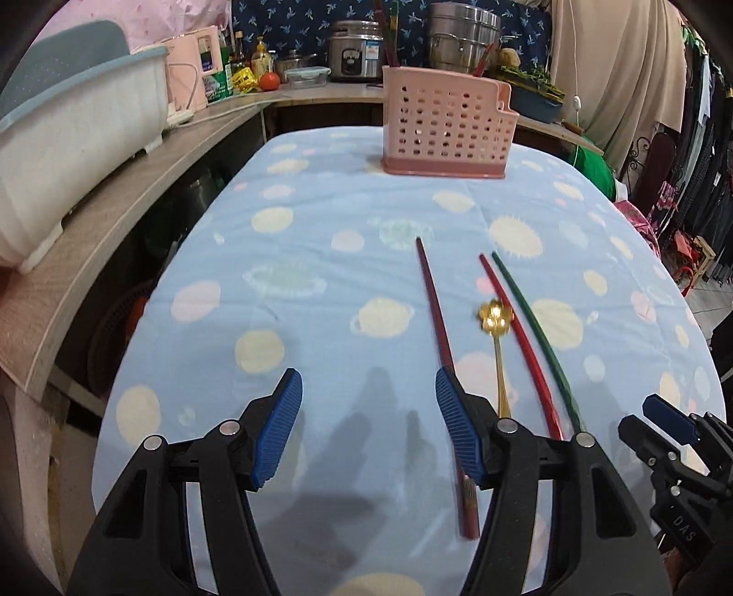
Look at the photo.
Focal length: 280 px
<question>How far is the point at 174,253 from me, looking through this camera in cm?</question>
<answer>44.1 centimetres</answer>
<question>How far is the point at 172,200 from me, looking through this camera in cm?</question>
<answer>47.4 centimetres</answer>
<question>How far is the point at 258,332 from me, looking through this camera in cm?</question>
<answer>19.0 centimetres</answer>
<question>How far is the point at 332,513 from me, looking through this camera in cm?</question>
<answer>11.6 centimetres</answer>
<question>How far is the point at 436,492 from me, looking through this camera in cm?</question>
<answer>12.4 centimetres</answer>
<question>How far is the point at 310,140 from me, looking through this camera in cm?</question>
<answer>45.1 centimetres</answer>
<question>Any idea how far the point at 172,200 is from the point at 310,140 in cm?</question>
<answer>32.6 centimetres</answer>
